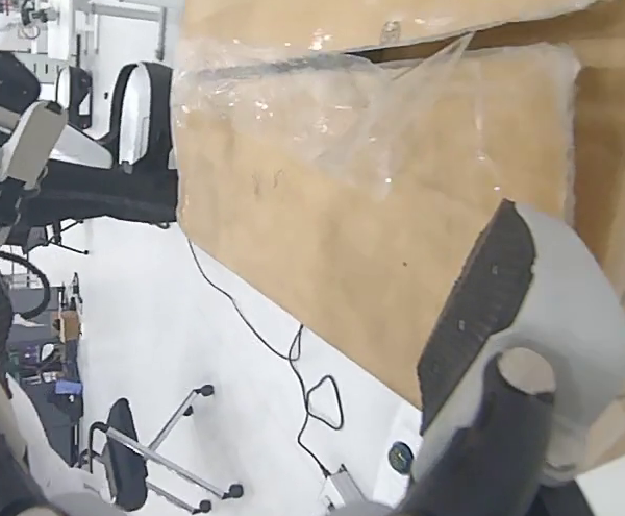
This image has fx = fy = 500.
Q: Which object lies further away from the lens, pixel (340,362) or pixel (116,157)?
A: Pixel (116,157) is the more distant one.
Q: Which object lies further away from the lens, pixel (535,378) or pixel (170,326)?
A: Pixel (170,326) is the more distant one.
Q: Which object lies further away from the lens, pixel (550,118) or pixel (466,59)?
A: Pixel (466,59) is the more distant one.
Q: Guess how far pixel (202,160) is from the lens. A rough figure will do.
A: I'd estimate 32 cm.
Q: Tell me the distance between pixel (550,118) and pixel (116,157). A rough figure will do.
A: Around 238 cm, point to point.
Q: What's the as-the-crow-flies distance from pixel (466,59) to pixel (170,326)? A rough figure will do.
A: My estimate is 280 cm.
